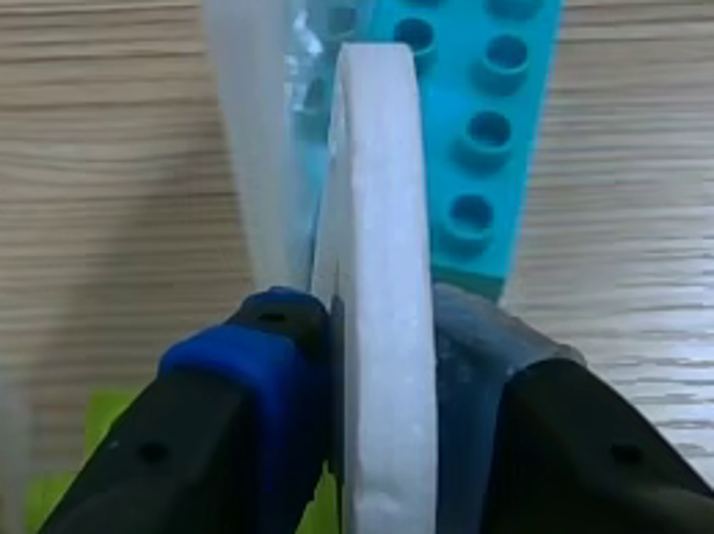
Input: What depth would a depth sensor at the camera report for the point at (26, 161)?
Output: The z-distance from the camera to the point at (26, 161) is 20.6 cm.
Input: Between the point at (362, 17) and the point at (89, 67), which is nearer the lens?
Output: Weighing the point at (89, 67) against the point at (362, 17) for camera distance, the nearer is the point at (362, 17).
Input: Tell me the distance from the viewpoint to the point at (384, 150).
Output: The range from the camera to the point at (384, 150) is 12.7 cm.
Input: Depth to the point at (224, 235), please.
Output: Relative to the camera, the point at (224, 235) sits at a depth of 19.8 cm.
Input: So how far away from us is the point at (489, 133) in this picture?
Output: The scene depth at the point at (489, 133) is 17.8 cm.
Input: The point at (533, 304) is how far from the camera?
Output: The camera is separated from the point at (533, 304) by 19.1 cm.
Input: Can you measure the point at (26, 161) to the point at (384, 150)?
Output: The actual distance between the point at (26, 161) and the point at (384, 150) is close to 10.4 cm.
